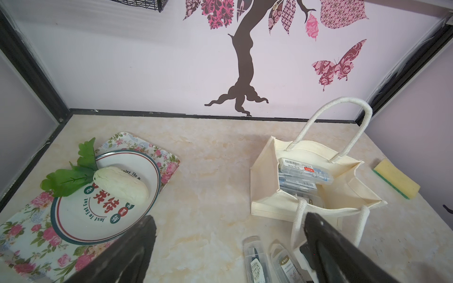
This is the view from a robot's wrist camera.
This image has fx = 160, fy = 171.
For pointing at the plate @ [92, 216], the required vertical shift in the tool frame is down.
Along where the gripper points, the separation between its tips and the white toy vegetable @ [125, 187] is 185 millimeters.
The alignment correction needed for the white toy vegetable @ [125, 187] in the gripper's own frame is 213 millimeters to the left and 148 millimeters down.
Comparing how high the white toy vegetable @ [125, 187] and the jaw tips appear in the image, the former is higher.
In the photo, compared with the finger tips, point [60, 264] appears lower.
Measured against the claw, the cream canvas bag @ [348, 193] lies right.
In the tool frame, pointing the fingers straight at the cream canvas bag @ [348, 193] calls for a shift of 267 millimeters to the right and 178 millimeters down.
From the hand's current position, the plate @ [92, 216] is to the left.
